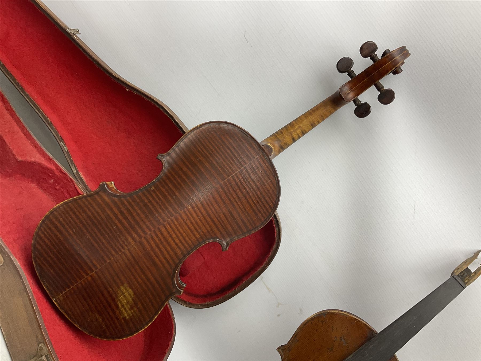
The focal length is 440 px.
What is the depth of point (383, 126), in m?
0.671
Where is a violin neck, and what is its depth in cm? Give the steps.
Pixel: (301, 125)
Opposite edges: (266, 150), (342, 97)
Size in pixels = √((342 − 266)² + (150 − 97)²) = 93 px
Actual size ≈ 12.7 cm
Depth = focal length × actual size / size in pixels = 440 × 12.7 / 93 = 60.1 cm
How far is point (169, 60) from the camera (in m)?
0.674
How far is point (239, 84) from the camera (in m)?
0.677
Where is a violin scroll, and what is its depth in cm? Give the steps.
Pixel: (372, 72)
Opposite edges: (341, 95), (406, 49)
Size in pixels = √((406 − 341)² + (95 − 49)²) = 80 px
Actual size ≈ 10.8 cm
Depth = focal length × actual size / size in pixels = 440 × 10.8 / 80 = 59.4 cm
